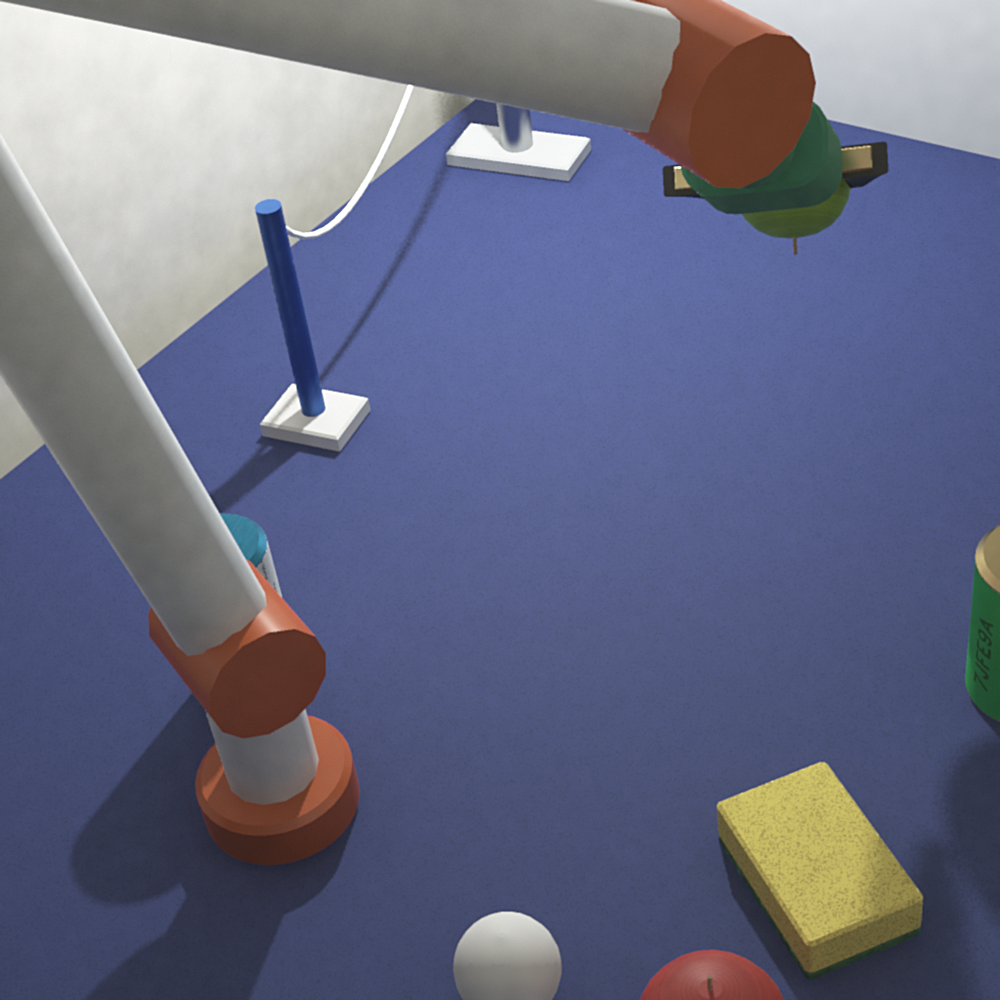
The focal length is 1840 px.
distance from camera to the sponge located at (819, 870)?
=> Approx. 98 cm
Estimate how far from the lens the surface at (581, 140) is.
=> Approx. 162 cm
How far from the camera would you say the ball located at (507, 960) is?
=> Approx. 94 cm
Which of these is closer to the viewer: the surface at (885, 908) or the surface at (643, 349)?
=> The surface at (885, 908)
